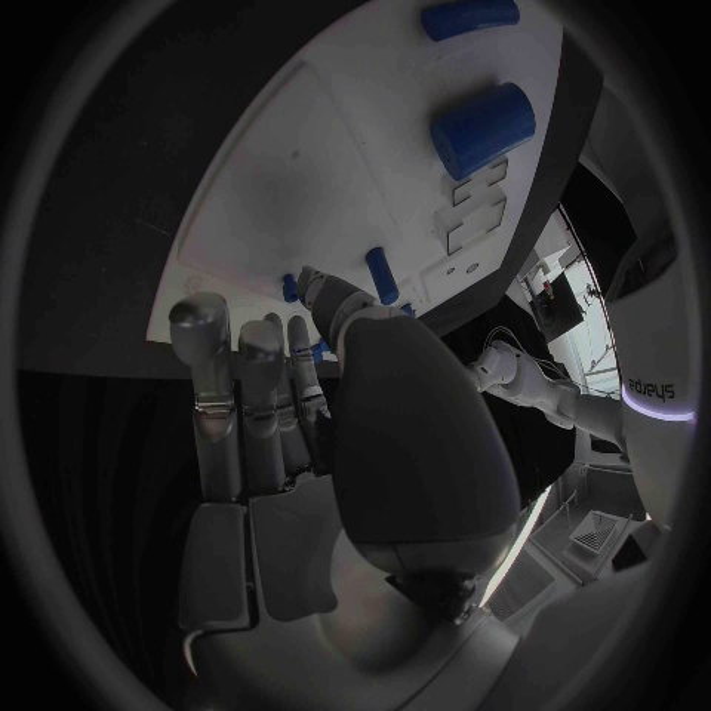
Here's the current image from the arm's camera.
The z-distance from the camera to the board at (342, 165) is 8.5 centimeters.
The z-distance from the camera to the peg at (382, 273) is 15.0 centimeters.
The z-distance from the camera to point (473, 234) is 16.6 centimeters.
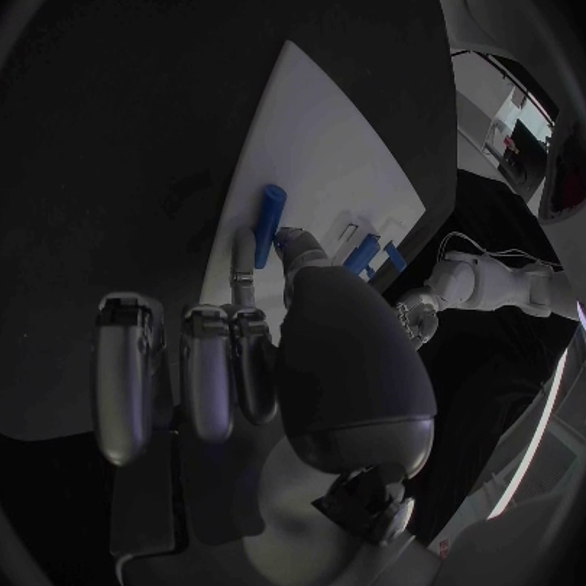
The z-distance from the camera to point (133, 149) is 5.7 centimeters.
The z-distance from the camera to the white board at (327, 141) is 10.8 centimeters.
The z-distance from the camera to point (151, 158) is 6.5 centimeters.
